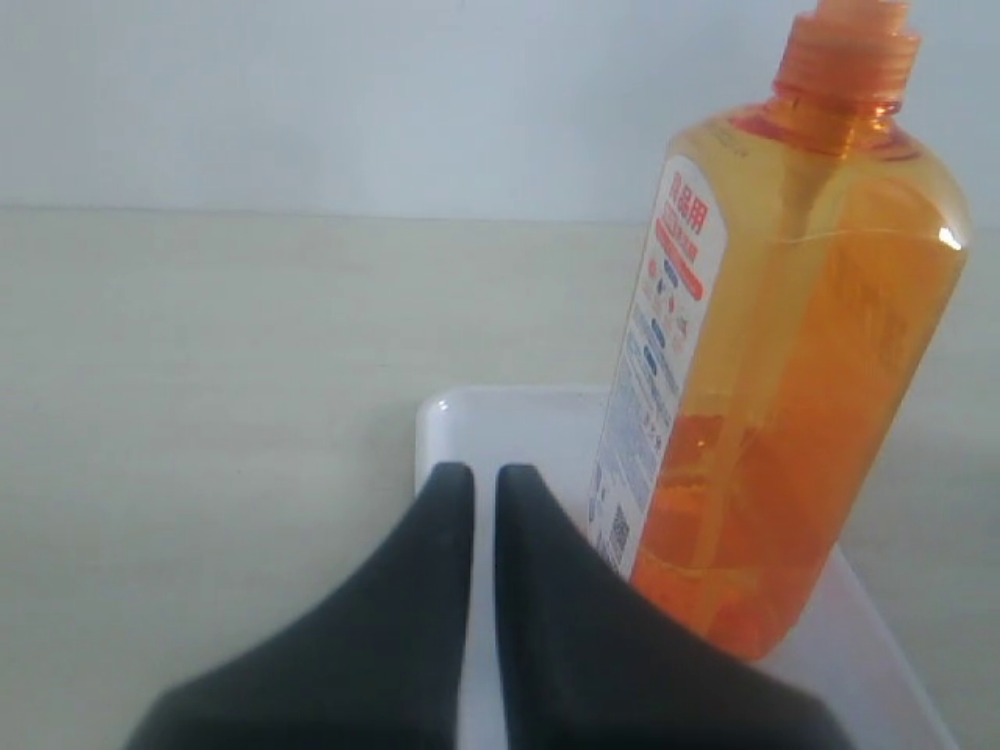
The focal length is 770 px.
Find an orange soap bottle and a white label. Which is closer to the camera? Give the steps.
Orange soap bottle: pixel (796, 392), depth ≈ 24.6 cm
White label: pixel (657, 344), depth ≈ 27.5 cm
Compare the depths: 24.6 < 27.5
Closer: orange soap bottle
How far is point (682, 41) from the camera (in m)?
0.598
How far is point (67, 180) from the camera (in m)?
0.634
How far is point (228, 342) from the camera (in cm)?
49.2
